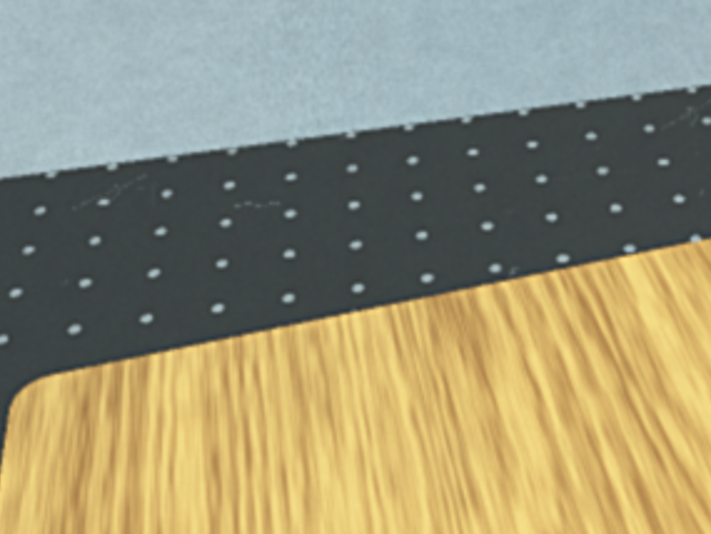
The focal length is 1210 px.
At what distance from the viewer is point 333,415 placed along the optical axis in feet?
1.26

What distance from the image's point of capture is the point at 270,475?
36.9 cm

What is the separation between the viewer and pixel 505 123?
1.622ft

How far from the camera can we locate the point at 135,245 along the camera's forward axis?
1.533 feet

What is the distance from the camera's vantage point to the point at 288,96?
7.060 ft

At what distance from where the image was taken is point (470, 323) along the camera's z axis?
40.4 centimetres

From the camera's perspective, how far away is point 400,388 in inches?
15.23
